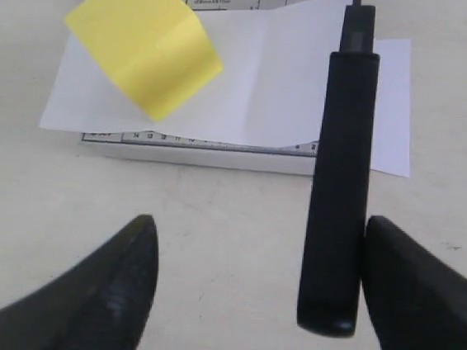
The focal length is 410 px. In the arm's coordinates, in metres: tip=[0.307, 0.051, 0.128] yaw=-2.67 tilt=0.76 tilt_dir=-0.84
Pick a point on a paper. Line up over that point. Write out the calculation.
Paper: at (145, 38)
Spot straight below the gripper: (312, 274)
Error right in the picture: about -0.078 m
Error up in the picture: about 0.120 m
Picture right, in the arm's axes = (cos(yaw), sin(yaw)) = (cos(-2.67), sin(-2.67)) = (-0.891, -0.454)
Picture up, in the arm's axes = (-sin(yaw), cos(yaw)) = (0.454, -0.891)
Move = error right * picture right + error up * picture up = -0.078 * (-0.891, -0.454) + 0.120 * (0.454, -0.891) = (0.124, -0.072) m
Target = tip + move = (0.307, 0.051) + (0.124, -0.072) = (0.431, -0.021) m
Length of the move = sqrt(0.124^2 + (-0.072)^2) = 0.143 m
Lined up already (within 0.02 m)? 0.143 >= 0.02, so no
